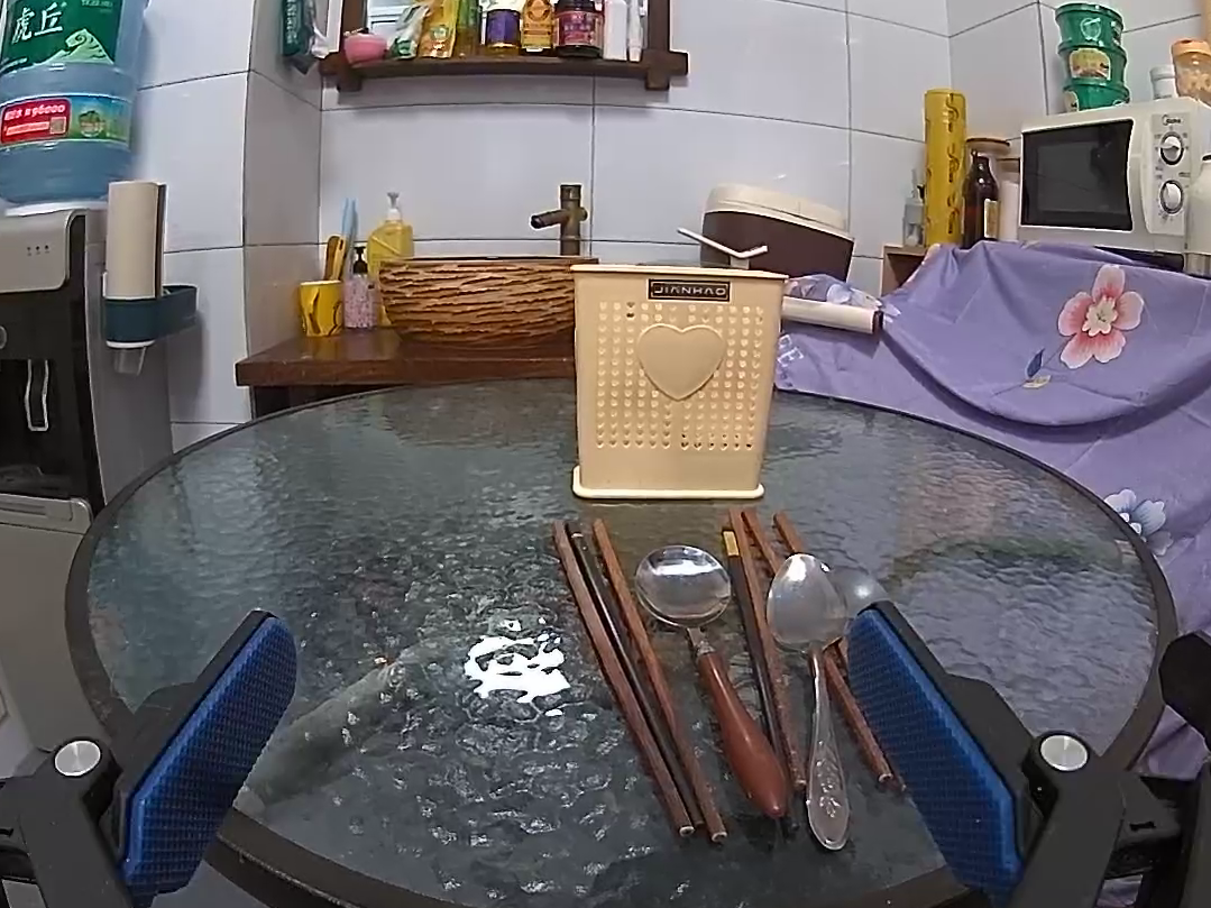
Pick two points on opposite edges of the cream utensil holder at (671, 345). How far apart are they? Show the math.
Real span ≈ 13.1 cm
Edge pixels: (577, 381), (772, 386)
Span in the image = √((772 − 577)² + (386 − 381)²) = 195 px
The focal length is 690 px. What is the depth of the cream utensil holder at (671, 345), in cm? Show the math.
Depth = focal length × real span / span in the image = 690 × 13.1 / 195 = 46.4 cm
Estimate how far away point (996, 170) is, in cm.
114.0
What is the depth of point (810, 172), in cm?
143.9
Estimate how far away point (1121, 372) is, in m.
0.697
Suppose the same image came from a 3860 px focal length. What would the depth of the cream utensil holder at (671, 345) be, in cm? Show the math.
Depth = focal length × real span / span in the image = 3860 × 13.1 / 195 = 259.3 cm
